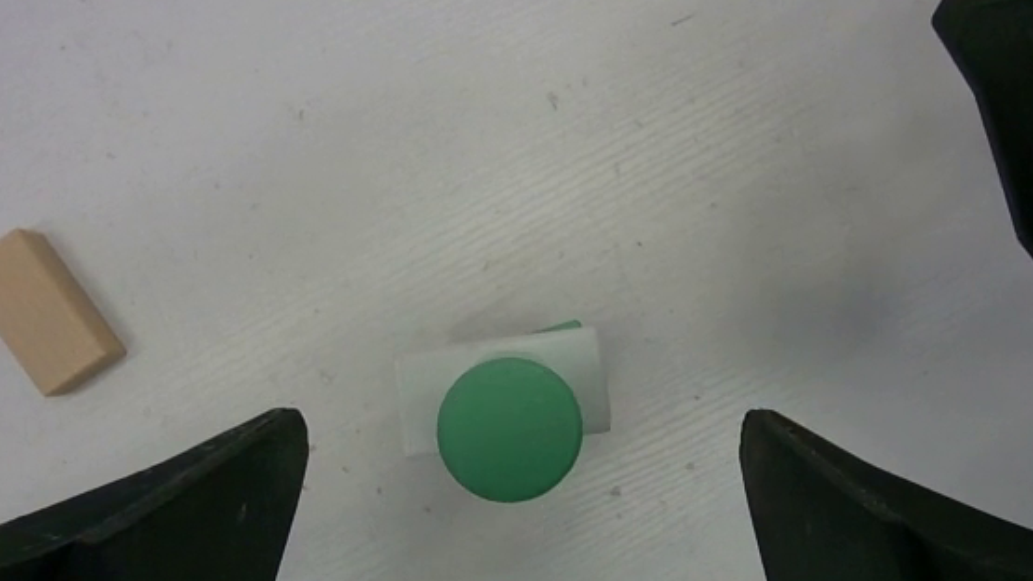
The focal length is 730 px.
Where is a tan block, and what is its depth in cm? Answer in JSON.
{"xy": [19, 282], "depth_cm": 27.2}
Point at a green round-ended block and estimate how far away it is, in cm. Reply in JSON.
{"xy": [509, 425], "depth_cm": 17.3}
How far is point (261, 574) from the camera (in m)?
0.128
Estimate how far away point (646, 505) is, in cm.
29.5
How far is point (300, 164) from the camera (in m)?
0.291
